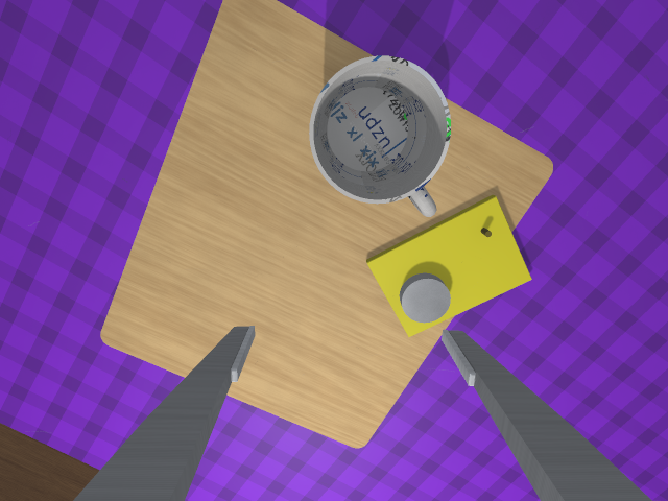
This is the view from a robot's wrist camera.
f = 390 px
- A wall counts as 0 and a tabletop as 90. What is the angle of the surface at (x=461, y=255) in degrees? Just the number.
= 90
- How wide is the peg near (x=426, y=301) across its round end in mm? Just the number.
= 41
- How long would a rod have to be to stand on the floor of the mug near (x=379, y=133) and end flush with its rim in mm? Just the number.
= 91
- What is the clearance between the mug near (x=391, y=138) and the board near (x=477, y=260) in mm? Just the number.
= 39
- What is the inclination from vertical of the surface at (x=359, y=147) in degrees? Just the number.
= 90
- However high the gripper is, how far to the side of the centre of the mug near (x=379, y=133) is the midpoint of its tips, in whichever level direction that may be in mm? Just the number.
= 76
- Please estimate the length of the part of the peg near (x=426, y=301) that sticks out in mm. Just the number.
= 12
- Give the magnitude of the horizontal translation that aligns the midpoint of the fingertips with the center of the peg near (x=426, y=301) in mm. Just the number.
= 94
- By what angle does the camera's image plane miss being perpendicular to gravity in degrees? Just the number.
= 18
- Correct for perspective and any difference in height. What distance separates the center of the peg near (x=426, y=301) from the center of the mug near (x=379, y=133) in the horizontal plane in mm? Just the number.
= 146
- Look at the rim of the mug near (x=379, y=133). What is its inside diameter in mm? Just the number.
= 73
